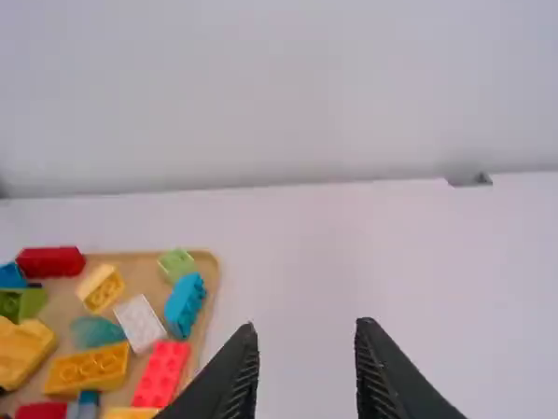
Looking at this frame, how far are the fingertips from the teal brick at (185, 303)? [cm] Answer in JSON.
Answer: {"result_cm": 29}
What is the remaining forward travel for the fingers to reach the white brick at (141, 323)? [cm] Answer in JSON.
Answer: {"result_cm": 20}
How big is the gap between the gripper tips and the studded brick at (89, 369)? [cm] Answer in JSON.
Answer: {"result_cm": 30}
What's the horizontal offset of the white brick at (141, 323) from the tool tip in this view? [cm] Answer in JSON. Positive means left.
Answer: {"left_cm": 16}
